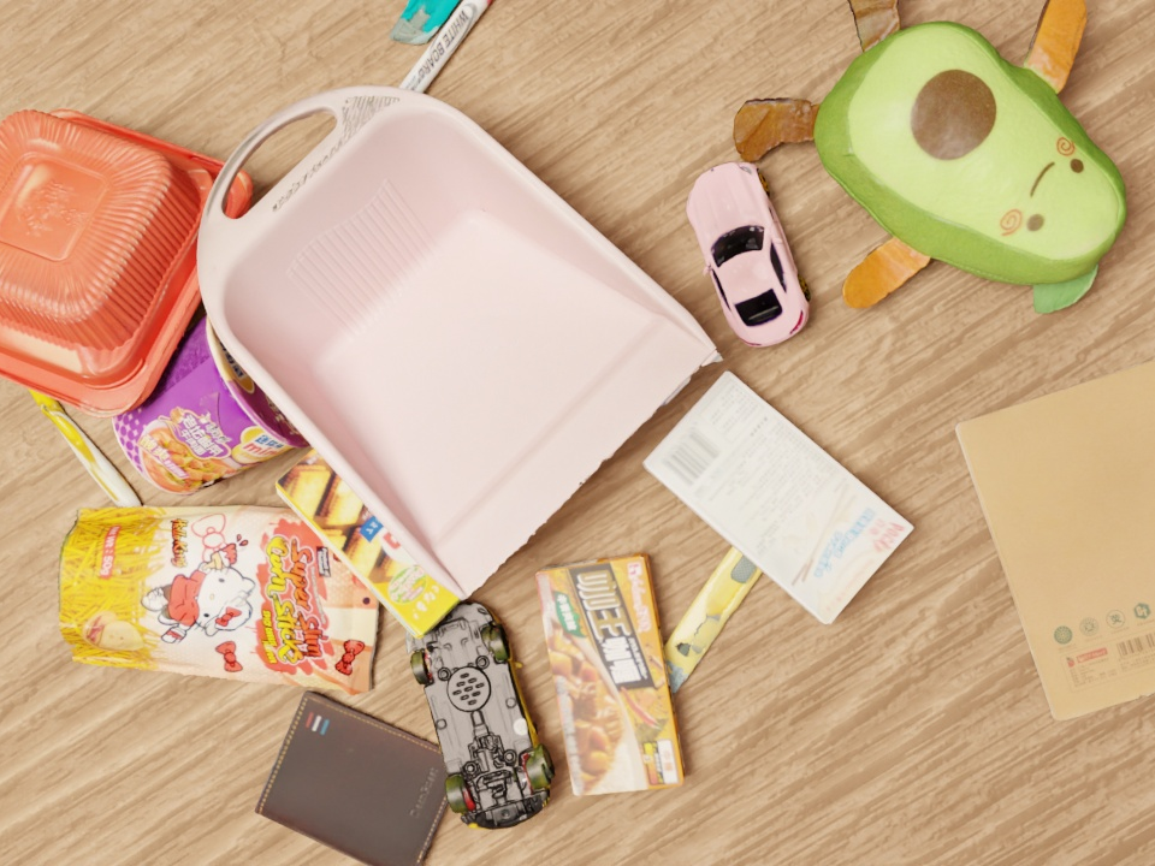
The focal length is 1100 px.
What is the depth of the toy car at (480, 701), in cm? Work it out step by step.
Edges: (444, 618), (516, 825)
Physical size ≈ 14.7 cm
Size in the image = sqrt((516 - 444)^2 + (825 - 618)^2) = 219 px
Depth = focal length * physical size / size in the image = 1100 * 14.7 / 219 = 73.8 cm
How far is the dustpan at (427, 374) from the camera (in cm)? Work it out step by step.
Edges: (255, 130), (589, 480)
Physical size ≈ 28.9 cm
Size in the image = sqrt((589 - 255)^2 + (480 - 130)^2) = 484 px
Depth = focal length * physical size / size in the image = 1100 * 28.9 / 484 = 65.7 cm
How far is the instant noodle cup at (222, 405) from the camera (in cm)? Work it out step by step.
Edges: (200, 317), (306, 447)
Physical size ≈ 11.0 cm
Size in the image = sqrt((306 - 200)^2 + (447 - 317)^2) = 168 px
Depth = focal length * physical size / size in the image = 1100 * 11.0 / 168 = 72.0 cm
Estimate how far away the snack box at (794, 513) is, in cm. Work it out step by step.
Edges: (683, 416), (870, 577)
Physical size ≈ 16.0 cm
Size in the image = sqrt((870 - 683)^2 + (577 - 416)^2) = 247 px
Depth = focal length * physical size / size in the image = 1100 * 16.0 / 247 = 71.3 cm
